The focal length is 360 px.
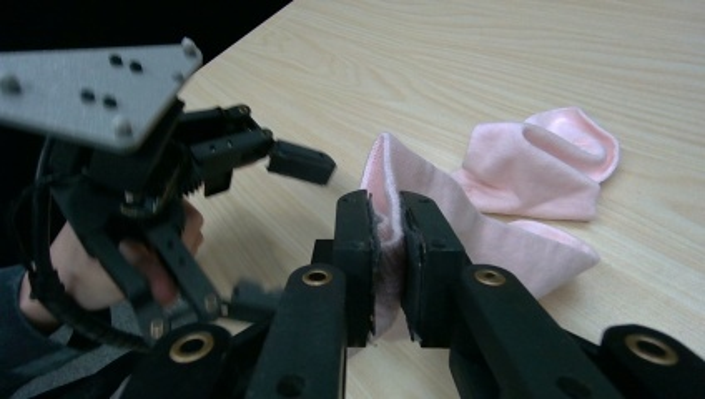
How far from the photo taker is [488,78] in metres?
0.307

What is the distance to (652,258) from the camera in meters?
0.190

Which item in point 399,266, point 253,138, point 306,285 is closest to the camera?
point 306,285

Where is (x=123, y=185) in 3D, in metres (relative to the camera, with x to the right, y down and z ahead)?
(-0.096, -0.006, 0.151)

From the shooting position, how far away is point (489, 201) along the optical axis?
224mm

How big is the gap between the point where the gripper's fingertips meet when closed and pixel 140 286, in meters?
0.103

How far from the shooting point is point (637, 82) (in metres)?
0.261

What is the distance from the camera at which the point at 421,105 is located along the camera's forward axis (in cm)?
31.0

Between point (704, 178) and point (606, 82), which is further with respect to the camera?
point (606, 82)

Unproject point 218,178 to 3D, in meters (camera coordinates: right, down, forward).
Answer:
(-0.073, -0.011, 0.197)

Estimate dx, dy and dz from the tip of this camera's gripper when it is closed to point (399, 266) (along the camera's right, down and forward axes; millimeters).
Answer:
(3, 10, -23)

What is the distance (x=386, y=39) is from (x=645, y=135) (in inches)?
9.99

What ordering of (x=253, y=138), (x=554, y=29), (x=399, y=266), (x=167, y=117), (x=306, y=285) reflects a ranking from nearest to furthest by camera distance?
(x=306, y=285) → (x=399, y=266) → (x=167, y=117) → (x=253, y=138) → (x=554, y=29)

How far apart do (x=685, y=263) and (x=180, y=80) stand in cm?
25.8

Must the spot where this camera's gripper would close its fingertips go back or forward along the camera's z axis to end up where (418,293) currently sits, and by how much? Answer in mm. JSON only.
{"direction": "back", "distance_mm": 34}

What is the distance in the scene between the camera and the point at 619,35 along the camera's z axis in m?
0.294

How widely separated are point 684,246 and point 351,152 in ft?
0.716

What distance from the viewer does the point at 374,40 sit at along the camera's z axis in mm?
392

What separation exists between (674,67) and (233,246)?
35.0 cm

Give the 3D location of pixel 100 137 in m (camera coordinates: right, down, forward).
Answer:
(-0.086, -0.021, 0.122)

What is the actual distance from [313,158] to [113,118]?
0.113 m

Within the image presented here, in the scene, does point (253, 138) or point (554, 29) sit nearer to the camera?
point (253, 138)

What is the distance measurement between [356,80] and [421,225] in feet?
0.986

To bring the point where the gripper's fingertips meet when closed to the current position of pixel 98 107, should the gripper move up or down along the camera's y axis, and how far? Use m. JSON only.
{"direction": "up", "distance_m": 0.039}

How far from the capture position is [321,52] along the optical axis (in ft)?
1.344

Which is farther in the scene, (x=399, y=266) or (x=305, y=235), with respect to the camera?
(x=305, y=235)

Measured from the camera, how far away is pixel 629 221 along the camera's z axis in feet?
0.671
